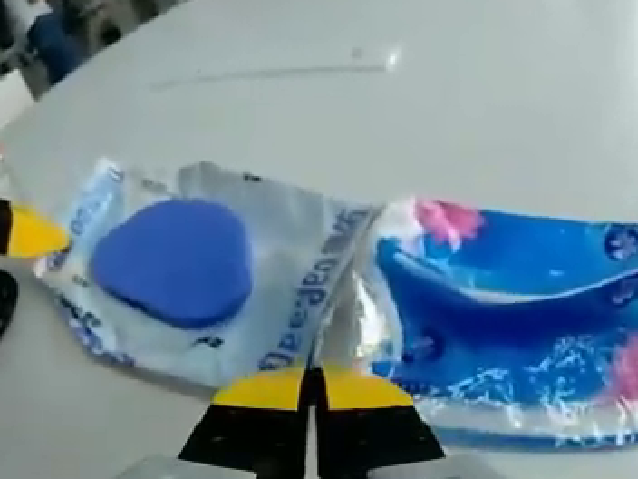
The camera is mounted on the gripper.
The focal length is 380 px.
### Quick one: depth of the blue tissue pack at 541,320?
12.1 cm.

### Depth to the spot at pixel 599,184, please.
17.6 cm.

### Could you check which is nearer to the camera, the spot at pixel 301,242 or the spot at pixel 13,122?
The spot at pixel 301,242.

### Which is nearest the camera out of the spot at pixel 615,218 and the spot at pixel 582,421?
The spot at pixel 582,421.

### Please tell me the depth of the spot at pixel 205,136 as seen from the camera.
29.9 cm.

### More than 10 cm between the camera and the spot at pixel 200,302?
Yes.

